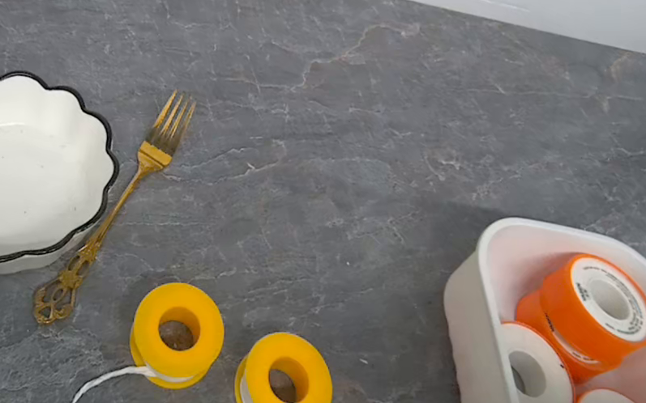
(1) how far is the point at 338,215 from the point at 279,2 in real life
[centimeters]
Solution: 24.5 centimeters
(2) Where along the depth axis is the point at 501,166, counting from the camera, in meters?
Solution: 0.578 meters
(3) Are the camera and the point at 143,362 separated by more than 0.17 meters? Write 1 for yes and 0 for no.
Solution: 1
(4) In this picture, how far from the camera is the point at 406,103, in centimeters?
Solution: 57.1 centimeters
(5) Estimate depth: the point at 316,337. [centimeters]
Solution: 40.1 centimeters
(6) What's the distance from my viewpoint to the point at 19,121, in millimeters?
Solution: 365 millimeters
